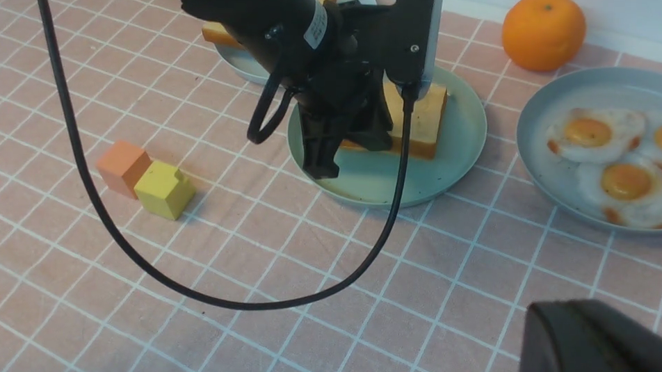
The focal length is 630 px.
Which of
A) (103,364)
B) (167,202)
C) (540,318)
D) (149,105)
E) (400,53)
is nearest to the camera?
(540,318)

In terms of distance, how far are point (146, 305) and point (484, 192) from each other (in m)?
0.309

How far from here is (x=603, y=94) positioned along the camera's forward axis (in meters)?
0.611

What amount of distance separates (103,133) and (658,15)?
575mm

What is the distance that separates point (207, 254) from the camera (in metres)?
0.553

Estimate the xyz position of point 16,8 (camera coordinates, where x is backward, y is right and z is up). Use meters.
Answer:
(-0.824, -0.412, 0.232)

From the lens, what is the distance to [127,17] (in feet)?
2.577

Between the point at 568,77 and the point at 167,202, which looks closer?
the point at 167,202

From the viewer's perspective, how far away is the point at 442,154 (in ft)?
1.933

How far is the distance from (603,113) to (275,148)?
0.310 metres

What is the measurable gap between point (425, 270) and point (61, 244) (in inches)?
13.06

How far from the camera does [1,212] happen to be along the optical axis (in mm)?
609

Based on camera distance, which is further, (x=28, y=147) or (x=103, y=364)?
(x=28, y=147)

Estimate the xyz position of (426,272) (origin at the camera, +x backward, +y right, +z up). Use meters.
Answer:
(-0.519, 0.079, -0.072)

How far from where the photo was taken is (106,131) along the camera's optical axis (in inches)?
26.10

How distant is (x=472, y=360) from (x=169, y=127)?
1.256ft

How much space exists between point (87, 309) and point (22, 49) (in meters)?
0.399

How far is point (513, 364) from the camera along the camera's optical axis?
465 millimetres

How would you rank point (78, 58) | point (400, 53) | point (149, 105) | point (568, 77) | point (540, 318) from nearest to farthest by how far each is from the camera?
point (540, 318) → point (400, 53) → point (568, 77) → point (149, 105) → point (78, 58)

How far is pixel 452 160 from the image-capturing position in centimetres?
58.3

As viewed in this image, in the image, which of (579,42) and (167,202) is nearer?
(167,202)

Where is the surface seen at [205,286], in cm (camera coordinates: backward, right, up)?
(-53.3, -10.7, -8.6)

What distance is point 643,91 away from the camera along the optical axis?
606 mm
